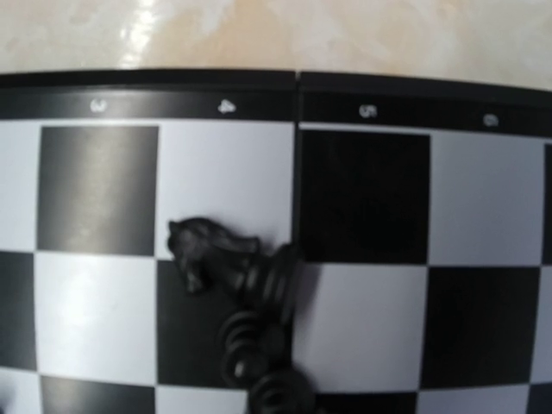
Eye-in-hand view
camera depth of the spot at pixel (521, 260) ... 10.2 cm
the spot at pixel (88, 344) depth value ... 10.1 cm
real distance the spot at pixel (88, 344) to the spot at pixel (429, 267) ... 8.5 cm
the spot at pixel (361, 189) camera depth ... 10.2 cm
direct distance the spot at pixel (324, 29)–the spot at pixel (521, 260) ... 8.1 cm
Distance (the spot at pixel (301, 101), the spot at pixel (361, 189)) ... 2.5 cm
